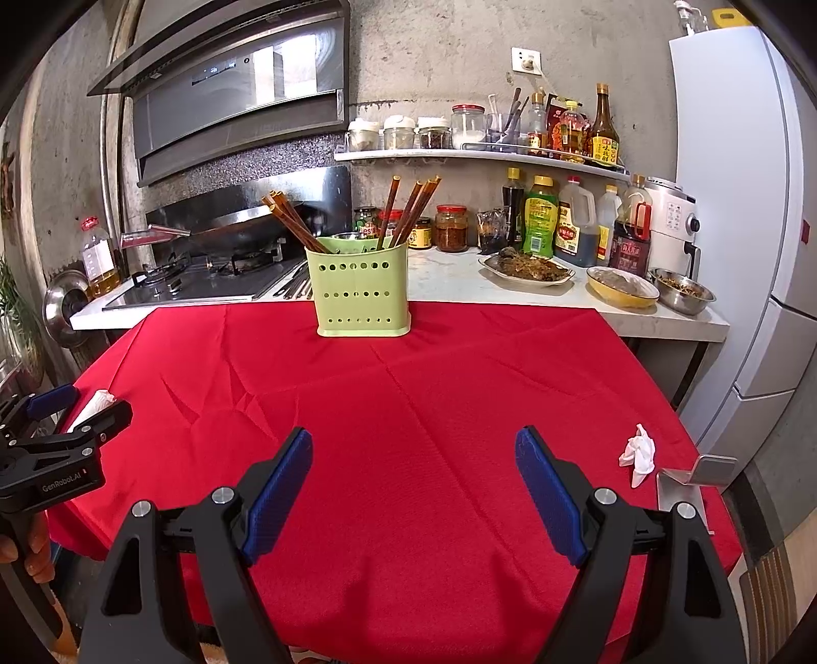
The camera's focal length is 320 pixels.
1. Would a ruler show the pale green perforated utensil holder as wider than 5.5 centimetres?
yes
2. For the white tissue near (639, 450) and the pale green perforated utensil holder, which is farther from the camera?
pale green perforated utensil holder
